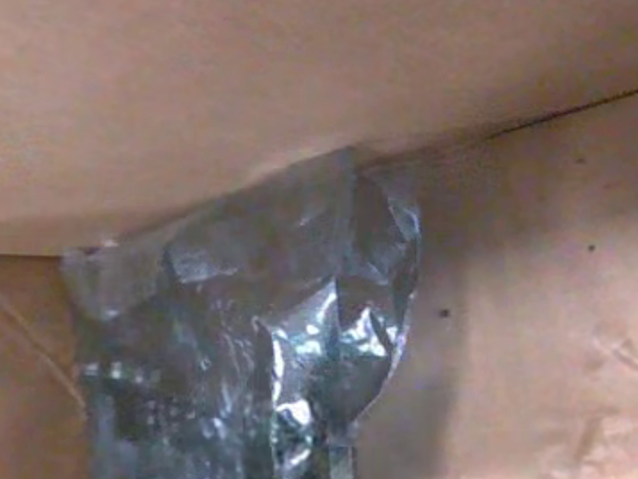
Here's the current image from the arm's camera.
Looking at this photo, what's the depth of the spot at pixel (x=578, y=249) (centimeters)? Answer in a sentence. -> Measured from the camera, the spot at pixel (x=578, y=249) is 18.7 cm away.
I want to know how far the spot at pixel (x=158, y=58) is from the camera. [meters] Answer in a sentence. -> Looking through the camera, the spot at pixel (x=158, y=58) is about 0.127 m away.
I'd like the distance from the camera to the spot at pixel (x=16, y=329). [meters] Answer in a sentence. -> Seen from the camera, the spot at pixel (x=16, y=329) lies at a depth of 0.274 m.
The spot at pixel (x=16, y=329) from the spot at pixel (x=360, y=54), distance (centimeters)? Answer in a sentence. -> The vector from the spot at pixel (x=16, y=329) to the spot at pixel (x=360, y=54) has a length of 20.1 cm.
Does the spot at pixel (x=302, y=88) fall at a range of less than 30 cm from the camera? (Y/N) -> Y.
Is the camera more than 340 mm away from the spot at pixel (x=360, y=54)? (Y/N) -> N.
